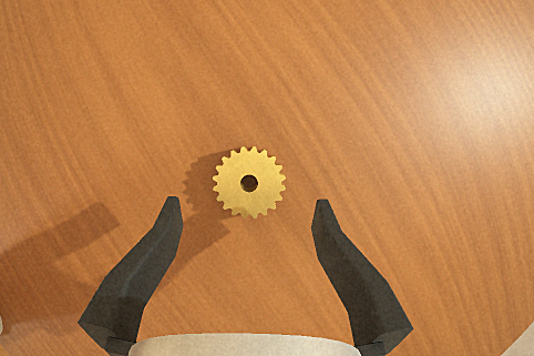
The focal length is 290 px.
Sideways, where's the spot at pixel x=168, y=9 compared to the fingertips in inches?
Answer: Approximately 2.3 inches left.
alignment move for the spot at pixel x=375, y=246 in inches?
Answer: 3.6 inches right and 2.2 inches down.
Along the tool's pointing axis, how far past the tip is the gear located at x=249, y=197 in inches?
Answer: 1.0 inches from the fingertips.
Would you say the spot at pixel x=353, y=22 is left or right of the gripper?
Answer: Right, as far as I can tell.
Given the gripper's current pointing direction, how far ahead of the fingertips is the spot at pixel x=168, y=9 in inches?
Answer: It's 4.2 inches.
